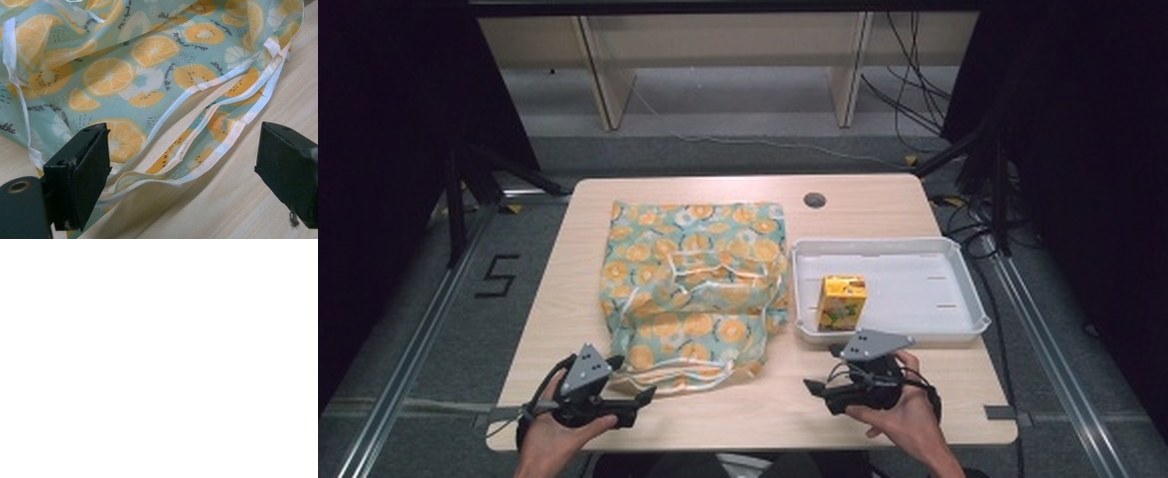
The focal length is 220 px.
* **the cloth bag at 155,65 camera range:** 20.8 cm.
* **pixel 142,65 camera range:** 21.1 cm.
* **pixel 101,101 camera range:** 18.6 cm.
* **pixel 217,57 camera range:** 21.2 cm.
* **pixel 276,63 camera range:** 18.2 cm.
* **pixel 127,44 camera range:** 23.0 cm.
